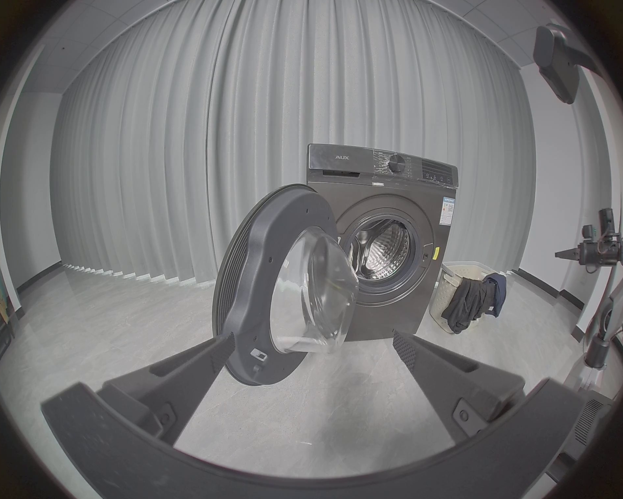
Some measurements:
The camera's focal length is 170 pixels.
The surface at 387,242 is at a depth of 0.863 metres.
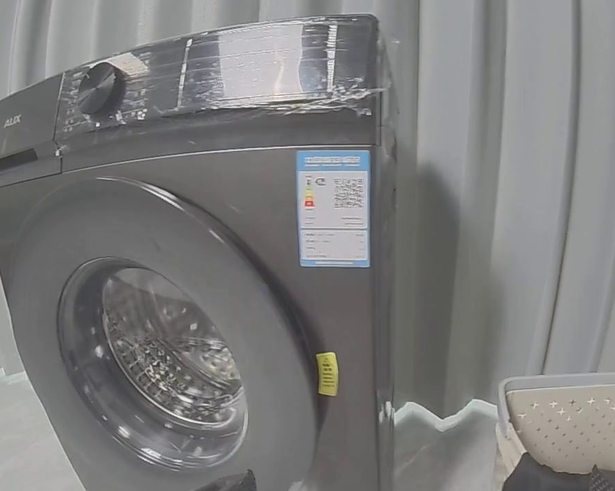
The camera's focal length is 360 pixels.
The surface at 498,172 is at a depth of 0.831 metres.
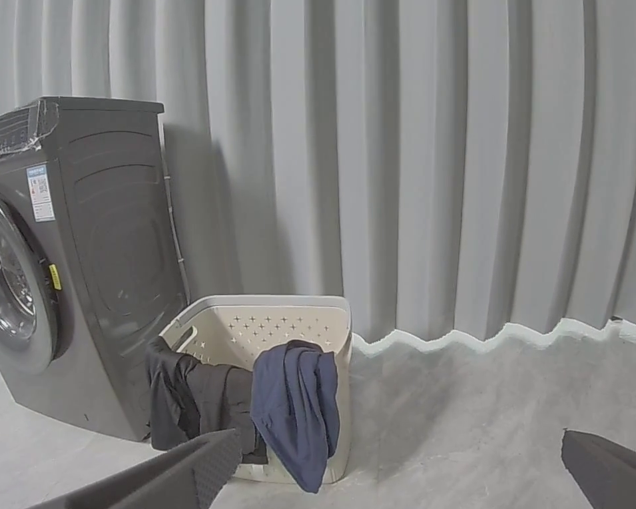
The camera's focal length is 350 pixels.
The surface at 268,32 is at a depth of 1.006 metres.
